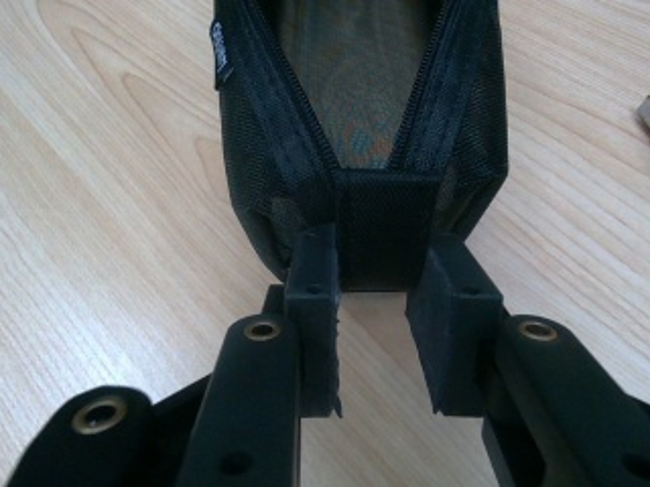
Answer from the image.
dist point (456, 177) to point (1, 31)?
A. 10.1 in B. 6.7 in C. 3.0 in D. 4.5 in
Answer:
A.
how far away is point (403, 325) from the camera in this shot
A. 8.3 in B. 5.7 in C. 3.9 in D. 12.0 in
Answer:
B.
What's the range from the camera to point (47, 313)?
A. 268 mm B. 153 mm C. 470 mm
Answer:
B.
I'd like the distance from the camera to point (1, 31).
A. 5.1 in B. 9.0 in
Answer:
B.
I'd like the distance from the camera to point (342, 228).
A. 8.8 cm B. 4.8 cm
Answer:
A.
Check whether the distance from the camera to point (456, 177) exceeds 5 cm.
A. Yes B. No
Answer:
A.
